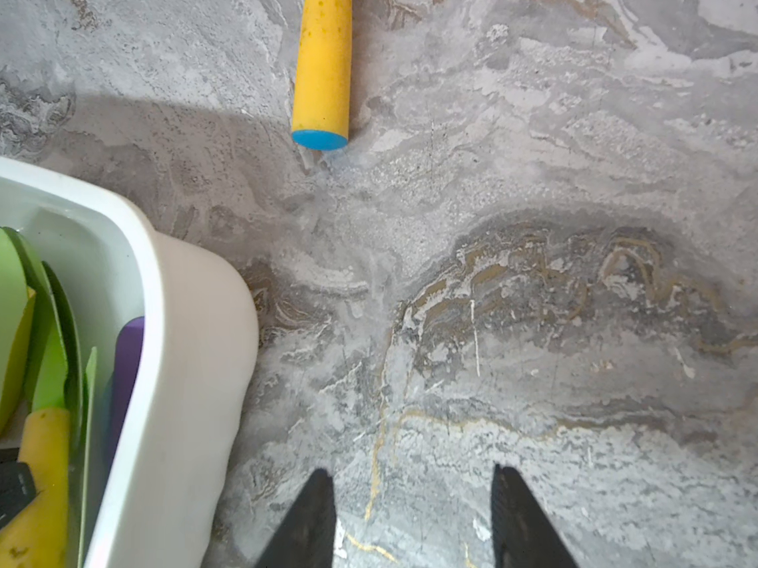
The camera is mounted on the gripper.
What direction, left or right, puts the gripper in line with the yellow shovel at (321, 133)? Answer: In the photo, the yellow shovel at (321, 133) is found to the left of the gripper.
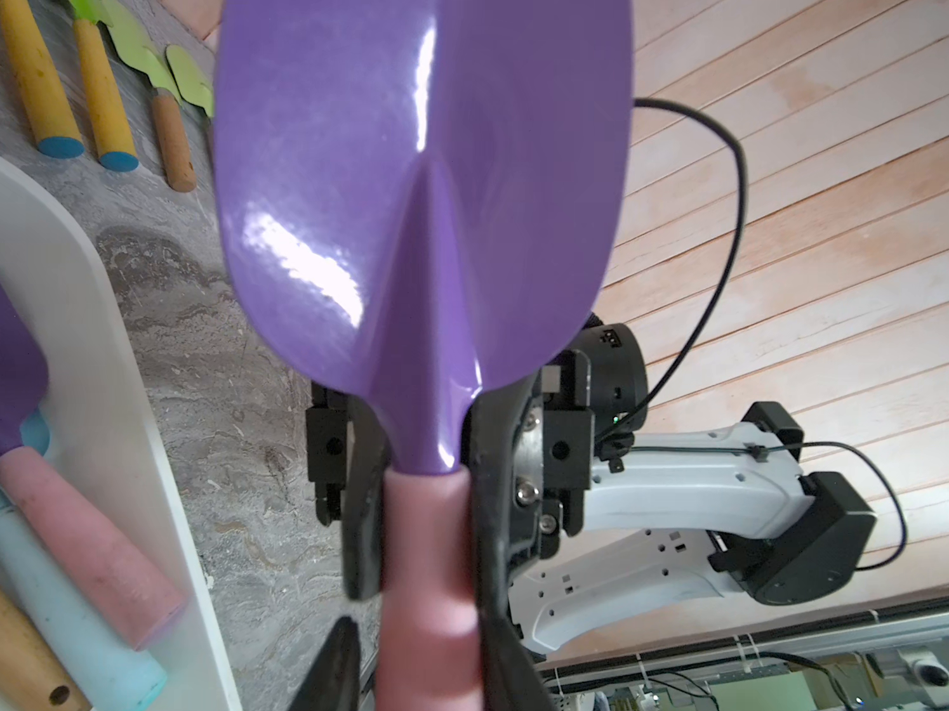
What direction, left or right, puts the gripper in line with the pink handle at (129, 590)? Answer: In the photo, the pink handle at (129, 590) is found to the left of the gripper.
